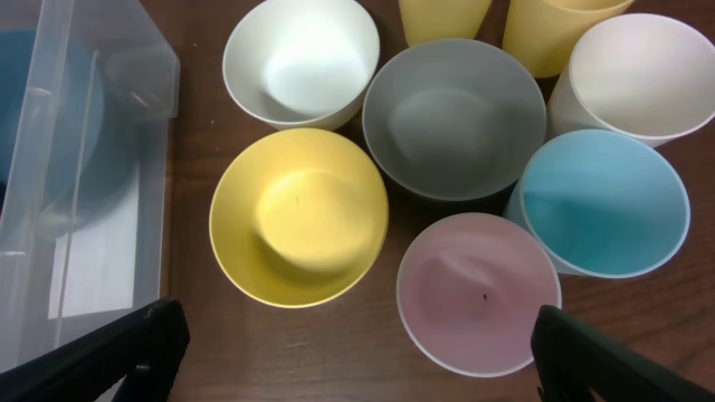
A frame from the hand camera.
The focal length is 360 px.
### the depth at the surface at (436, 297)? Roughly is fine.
25 cm

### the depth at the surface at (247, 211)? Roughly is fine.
27 cm

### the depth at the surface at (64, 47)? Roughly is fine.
19 cm

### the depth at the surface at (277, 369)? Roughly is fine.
25 cm

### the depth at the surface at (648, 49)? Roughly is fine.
21 cm

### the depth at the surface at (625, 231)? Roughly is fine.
21 cm

